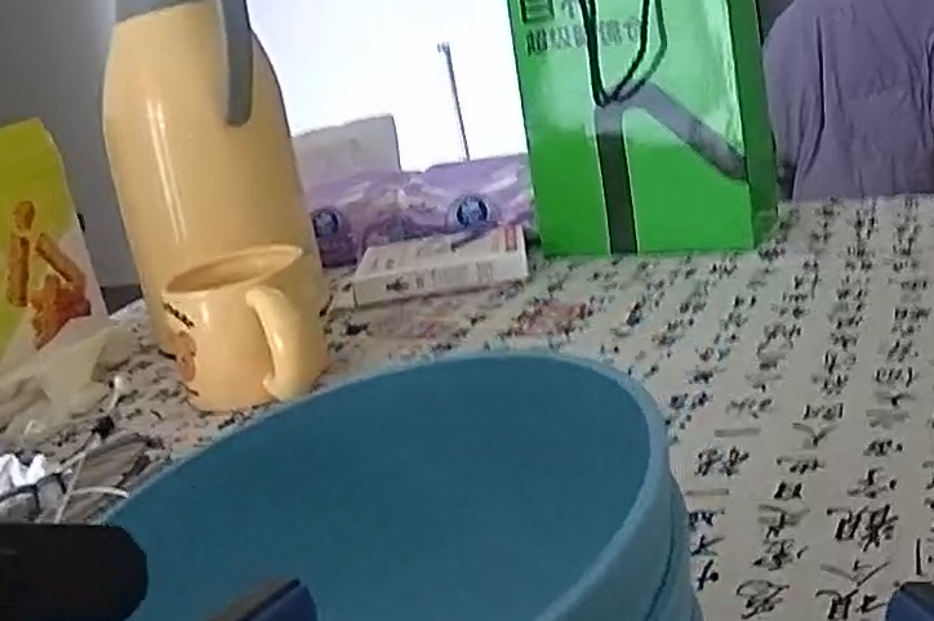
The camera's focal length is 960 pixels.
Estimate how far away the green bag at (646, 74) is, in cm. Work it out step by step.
Real span ~ 18.1 cm
Edges: (521, 91), (761, 60)
Span in the image = sqrt((761 - 521)**2 + (91 - 60)**2) = 242 px
Distance = focal length * real span / span in the image = 960 * 18.1 / 242 = 71.8 cm
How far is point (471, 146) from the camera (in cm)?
305.1
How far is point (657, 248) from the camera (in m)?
0.717
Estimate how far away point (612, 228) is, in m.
0.725
